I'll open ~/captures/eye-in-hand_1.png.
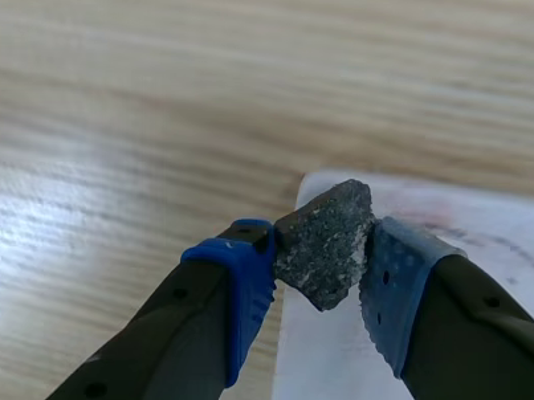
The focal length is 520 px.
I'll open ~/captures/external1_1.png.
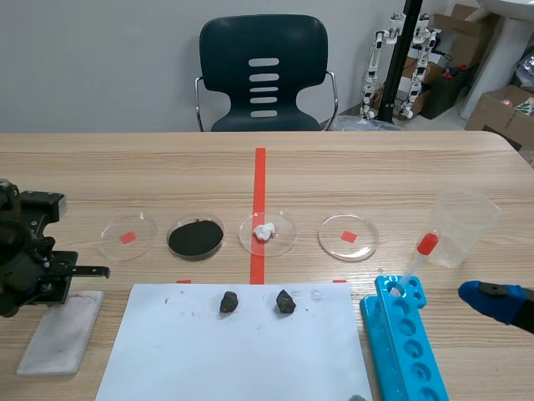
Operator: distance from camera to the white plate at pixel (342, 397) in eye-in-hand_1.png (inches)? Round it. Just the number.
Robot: 6
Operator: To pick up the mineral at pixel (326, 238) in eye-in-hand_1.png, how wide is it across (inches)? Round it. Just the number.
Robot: 1
